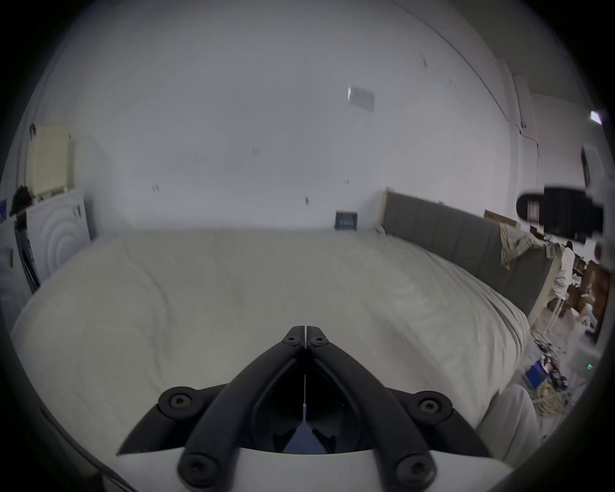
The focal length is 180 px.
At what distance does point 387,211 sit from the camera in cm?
122.1

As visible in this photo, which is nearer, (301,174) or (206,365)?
(206,365)

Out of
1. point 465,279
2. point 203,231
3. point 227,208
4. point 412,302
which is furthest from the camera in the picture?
point 227,208

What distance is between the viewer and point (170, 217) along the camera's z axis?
0.91 metres

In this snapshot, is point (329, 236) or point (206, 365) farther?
point (329, 236)

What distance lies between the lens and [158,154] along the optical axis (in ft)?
2.45

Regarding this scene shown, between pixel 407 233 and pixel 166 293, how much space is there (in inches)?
47.74

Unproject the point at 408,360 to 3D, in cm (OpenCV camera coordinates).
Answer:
(22.4, 25.1, 31.4)

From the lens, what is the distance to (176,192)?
876 millimetres

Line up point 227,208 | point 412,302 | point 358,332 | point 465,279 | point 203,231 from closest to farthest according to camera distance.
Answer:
point 358,332 < point 412,302 < point 465,279 < point 203,231 < point 227,208

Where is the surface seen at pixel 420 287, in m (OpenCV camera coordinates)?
(0.414, 0.149, 0.580)

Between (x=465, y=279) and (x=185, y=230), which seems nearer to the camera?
(x=465, y=279)

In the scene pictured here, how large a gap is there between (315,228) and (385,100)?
115.1 cm

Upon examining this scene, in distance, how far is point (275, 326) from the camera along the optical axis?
1.269 ft

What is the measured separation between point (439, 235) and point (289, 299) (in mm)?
832

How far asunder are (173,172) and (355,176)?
117.9 cm

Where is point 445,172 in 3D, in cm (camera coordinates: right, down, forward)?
(142.3, -77.0, 142.9)

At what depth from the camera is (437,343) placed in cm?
34.8

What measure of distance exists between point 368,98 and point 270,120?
73.9 centimetres

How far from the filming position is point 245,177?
3.219 ft

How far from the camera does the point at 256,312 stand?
41.9 cm

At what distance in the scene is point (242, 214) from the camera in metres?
1.05

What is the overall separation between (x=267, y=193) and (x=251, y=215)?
0.17m
